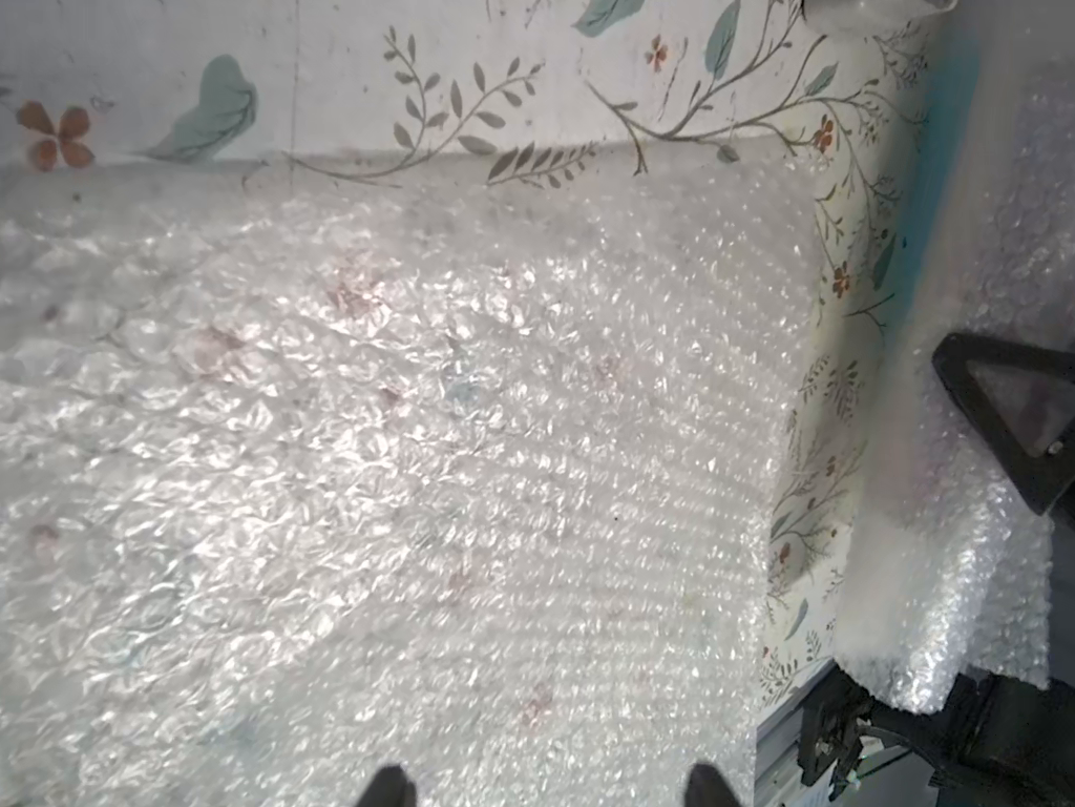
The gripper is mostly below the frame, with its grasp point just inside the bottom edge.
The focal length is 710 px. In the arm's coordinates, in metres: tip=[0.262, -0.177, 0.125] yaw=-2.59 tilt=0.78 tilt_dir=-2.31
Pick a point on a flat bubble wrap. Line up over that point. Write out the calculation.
Flat bubble wrap: pixel (364, 470)
Where the gripper would land: (234, 528)
Gap right in the picture ~ 0.035 m
Gap up in the picture ~ 0.005 m
Picture right, in the arm's axes = (cos(yaw), sin(yaw)) = (cos(-2.59), sin(-2.59)) = (-0.852, -0.524)
Picture up, in the arm's axes = (-sin(yaw), cos(yaw)) = (0.524, -0.852)
Move = gap right * picture right + gap up * picture up = 0.035 * (-0.852, -0.524) + 0.005 * (0.524, -0.852) = (-0.027, -0.023) m
Target = tip + move = (0.262, -0.177) + (-0.027, -0.023) = (0.235, -0.200) m
Distance to move = sqrt((-0.027)**2 + (-0.023)**2) = 0.035 m
Lined up before moving (within 0.02 m)? 0.035 >= 0.02, so no
